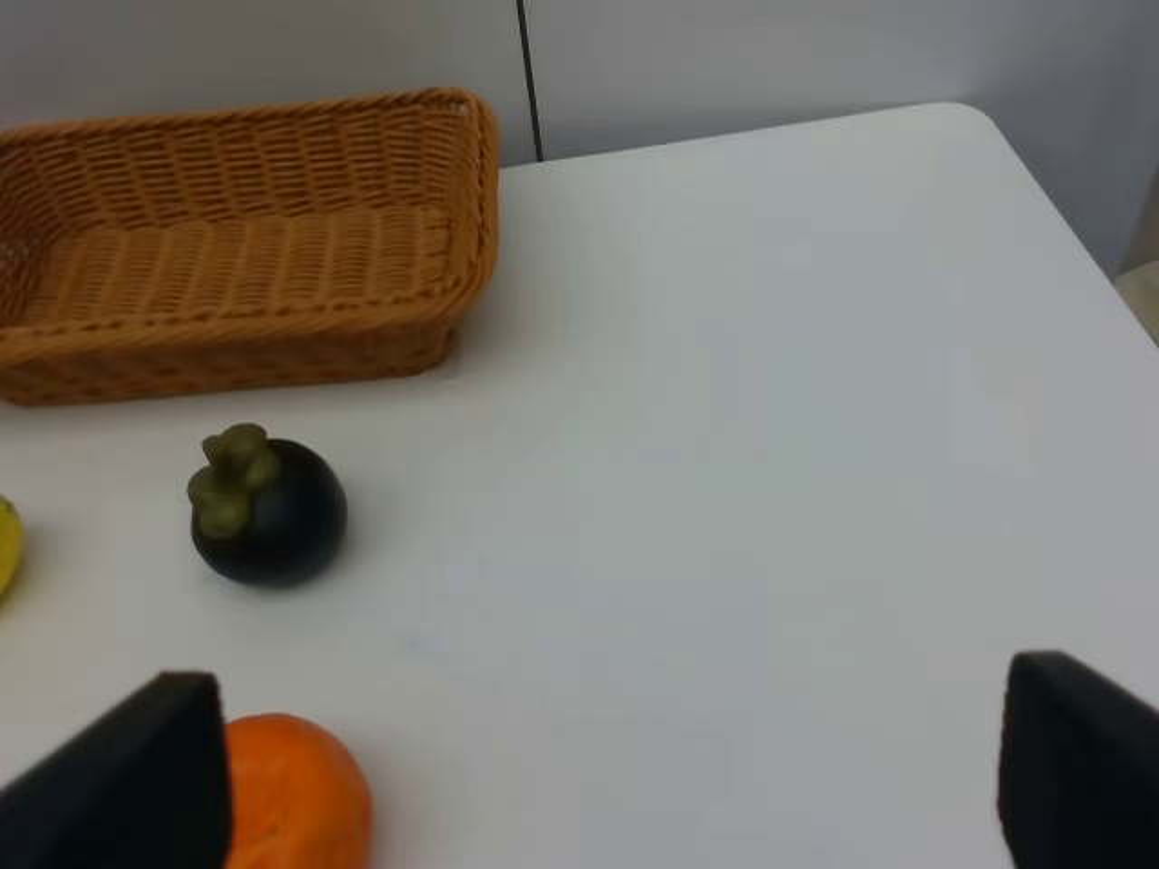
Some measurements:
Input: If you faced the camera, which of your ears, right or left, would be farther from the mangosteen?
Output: Left
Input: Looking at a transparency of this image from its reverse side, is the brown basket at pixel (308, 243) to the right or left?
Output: Right
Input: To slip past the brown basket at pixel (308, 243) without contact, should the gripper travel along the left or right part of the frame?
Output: Right
